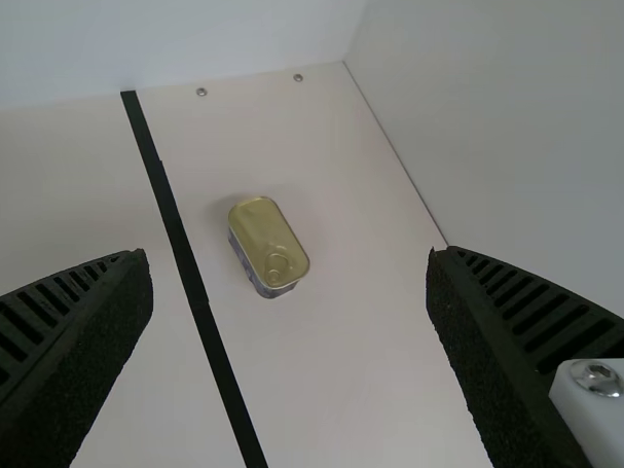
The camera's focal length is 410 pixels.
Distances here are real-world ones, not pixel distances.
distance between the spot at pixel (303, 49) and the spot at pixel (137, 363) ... 45.6 centimeters
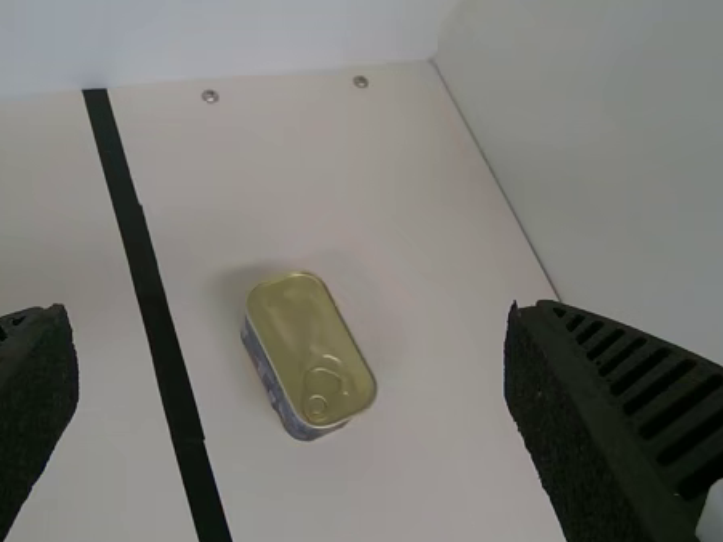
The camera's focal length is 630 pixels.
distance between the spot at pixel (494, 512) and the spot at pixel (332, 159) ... 29.8 centimeters
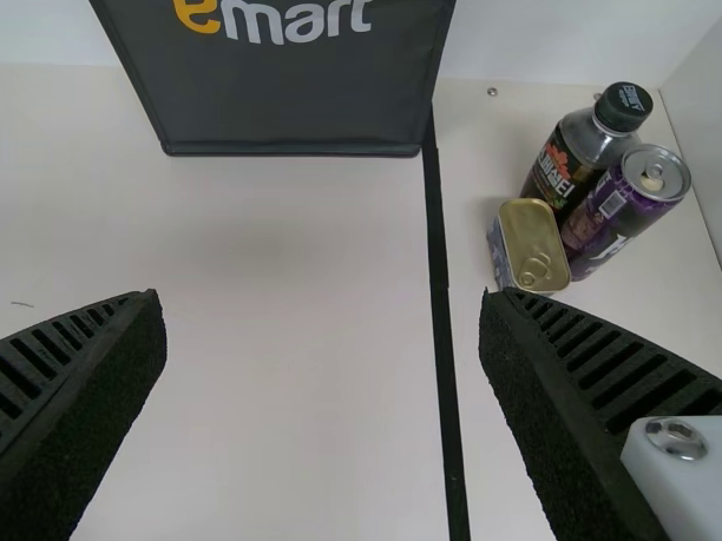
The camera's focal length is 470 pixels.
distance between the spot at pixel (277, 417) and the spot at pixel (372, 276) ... 16.4 centimeters
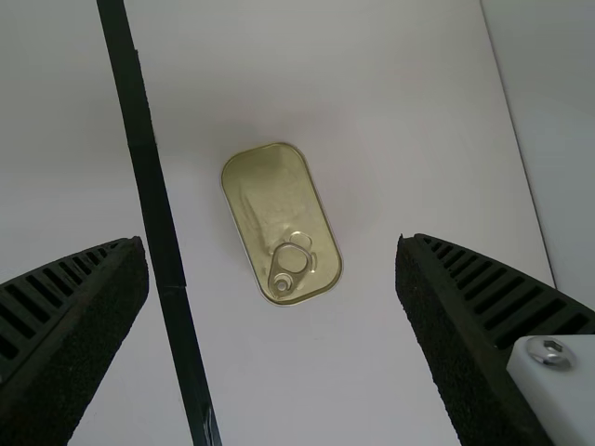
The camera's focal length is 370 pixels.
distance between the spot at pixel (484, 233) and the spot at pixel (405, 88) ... 14.0 centimeters
